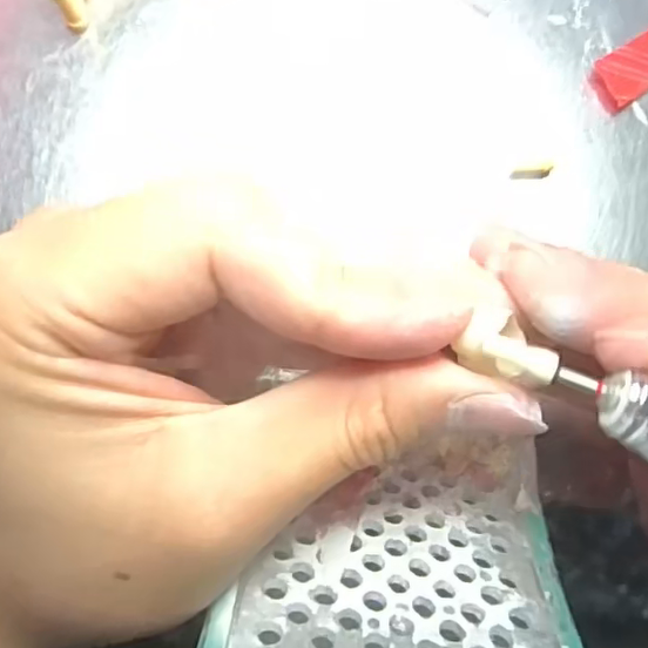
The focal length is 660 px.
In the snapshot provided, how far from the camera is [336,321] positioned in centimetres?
10.1

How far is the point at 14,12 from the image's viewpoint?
0.20 meters

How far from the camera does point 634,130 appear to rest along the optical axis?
0.20 meters

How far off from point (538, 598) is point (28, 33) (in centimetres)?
20.2

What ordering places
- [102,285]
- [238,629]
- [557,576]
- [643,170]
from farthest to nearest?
1. [643,170]
2. [557,576]
3. [238,629]
4. [102,285]

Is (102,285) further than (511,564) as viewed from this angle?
No

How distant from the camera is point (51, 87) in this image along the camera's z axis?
0.19m

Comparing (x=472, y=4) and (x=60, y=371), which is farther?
(x=472, y=4)

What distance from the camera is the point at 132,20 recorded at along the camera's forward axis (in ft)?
0.65

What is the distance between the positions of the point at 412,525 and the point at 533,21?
154 mm

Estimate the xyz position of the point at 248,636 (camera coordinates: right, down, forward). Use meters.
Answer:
(-0.014, 0.057, 0.123)

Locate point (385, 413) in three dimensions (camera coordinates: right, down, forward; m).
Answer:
(0.011, 0.015, 0.113)

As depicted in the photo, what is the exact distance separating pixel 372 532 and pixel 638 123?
0.14 meters

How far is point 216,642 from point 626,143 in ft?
0.57

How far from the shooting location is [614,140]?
0.645ft

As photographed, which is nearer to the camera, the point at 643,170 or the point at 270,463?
the point at 270,463

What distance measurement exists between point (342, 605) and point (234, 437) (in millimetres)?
44

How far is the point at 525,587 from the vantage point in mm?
143

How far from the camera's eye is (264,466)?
0.370 ft

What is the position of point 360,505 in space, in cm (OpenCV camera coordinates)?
(0.9, 4.3, 15.8)

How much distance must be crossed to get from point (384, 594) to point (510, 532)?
39 millimetres

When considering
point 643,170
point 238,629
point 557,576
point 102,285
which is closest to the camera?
point 102,285

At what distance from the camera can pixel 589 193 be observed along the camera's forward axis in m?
0.19
